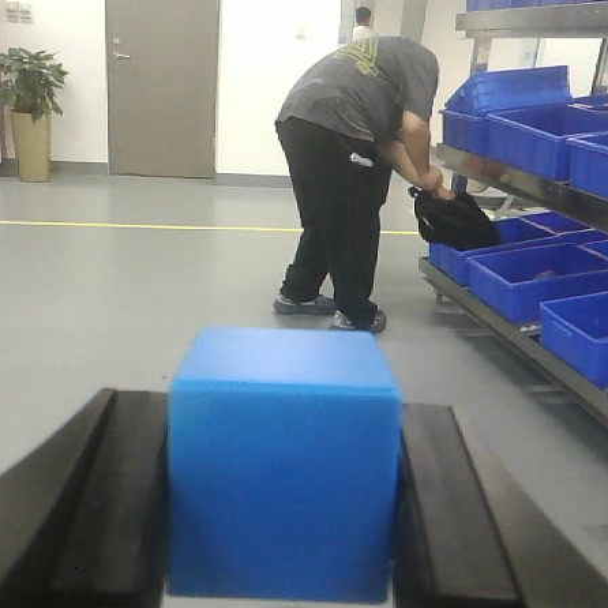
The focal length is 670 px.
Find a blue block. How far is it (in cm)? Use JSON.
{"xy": [286, 415], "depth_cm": 9.6}
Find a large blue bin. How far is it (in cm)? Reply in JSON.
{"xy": [584, 319], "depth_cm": 218.9}
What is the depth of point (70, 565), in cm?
8.0
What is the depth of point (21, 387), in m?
2.140
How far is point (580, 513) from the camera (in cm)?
173.6
